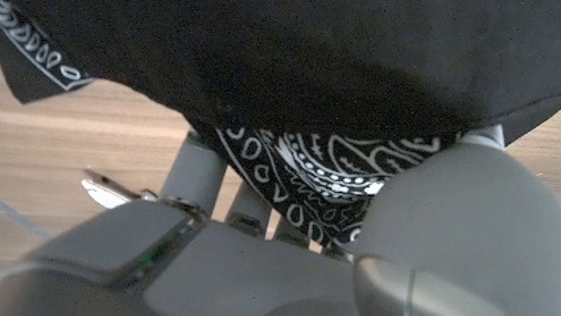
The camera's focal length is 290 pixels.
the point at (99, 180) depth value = 30.3 cm
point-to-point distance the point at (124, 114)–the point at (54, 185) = 13.9 cm
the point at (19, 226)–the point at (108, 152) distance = 21.1 cm
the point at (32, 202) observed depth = 34.5 cm
